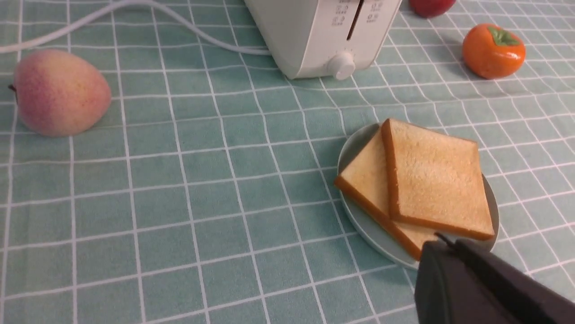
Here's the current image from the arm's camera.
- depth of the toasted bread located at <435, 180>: 16 in
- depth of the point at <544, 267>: 17 in
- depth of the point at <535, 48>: 28 in
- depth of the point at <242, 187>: 16 in
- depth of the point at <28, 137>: 14 in
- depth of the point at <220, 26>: 20 in
